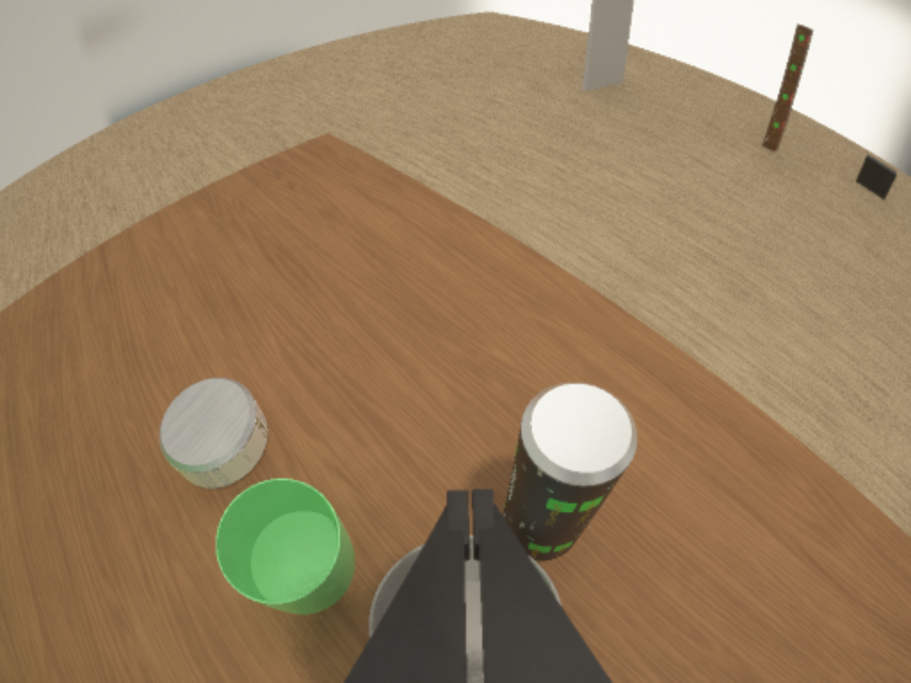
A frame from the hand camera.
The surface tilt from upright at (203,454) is 89 deg.
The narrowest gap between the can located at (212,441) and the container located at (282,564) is 4.2 centimeters.
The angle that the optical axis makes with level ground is 49 deg.
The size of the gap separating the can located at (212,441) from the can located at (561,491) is 18.3 centimeters.
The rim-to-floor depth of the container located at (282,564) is 4.8 centimeters.
